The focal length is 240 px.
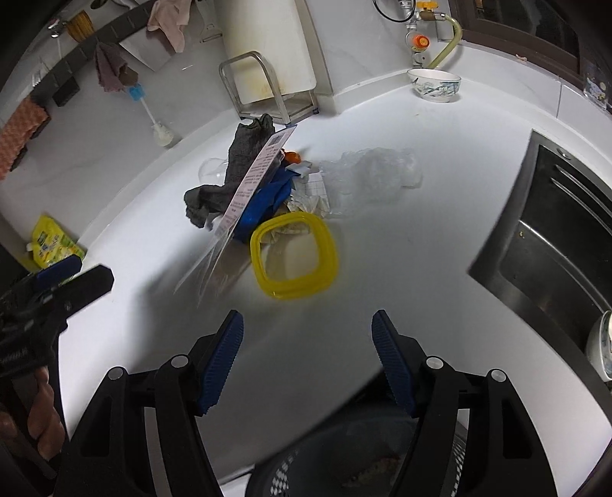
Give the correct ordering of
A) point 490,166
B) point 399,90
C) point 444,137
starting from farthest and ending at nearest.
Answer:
point 399,90 > point 444,137 > point 490,166

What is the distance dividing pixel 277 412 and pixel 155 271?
0.24 meters

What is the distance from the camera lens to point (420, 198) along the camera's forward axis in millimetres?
218

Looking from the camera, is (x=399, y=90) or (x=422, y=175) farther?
(x=399, y=90)

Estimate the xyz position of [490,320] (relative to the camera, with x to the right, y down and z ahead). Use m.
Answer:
(0.140, 0.045, 0.136)

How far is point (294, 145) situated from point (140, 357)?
0.36m

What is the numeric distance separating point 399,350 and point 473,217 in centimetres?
18.4

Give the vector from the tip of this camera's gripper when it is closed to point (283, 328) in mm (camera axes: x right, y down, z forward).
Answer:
(-20, 17, 51)

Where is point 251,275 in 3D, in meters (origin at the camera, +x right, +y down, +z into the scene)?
(-0.052, 0.014, 0.218)

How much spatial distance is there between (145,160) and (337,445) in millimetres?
619

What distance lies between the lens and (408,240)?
19.5 cm

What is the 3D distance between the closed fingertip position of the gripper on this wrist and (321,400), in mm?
62

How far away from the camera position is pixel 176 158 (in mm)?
470

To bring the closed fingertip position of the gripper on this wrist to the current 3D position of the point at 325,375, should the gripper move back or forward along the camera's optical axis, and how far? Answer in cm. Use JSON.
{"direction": "forward", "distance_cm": 2.3}

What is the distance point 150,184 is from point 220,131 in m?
0.22

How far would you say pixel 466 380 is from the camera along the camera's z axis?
6.6cm

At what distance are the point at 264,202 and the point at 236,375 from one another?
14.5 centimetres

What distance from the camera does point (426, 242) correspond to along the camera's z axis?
189 millimetres

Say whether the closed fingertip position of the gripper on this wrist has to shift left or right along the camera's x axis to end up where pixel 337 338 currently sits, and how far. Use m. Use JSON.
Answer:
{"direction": "right", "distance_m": 0.021}

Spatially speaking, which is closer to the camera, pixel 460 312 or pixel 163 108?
pixel 460 312

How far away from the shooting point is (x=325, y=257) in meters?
0.18

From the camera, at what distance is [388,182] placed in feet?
0.68

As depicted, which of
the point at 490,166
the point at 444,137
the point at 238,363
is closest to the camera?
the point at 238,363

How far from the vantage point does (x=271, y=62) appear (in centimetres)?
28.7

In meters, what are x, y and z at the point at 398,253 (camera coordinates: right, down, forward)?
(0.078, -0.006, 0.191)

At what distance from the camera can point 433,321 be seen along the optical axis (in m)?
0.15
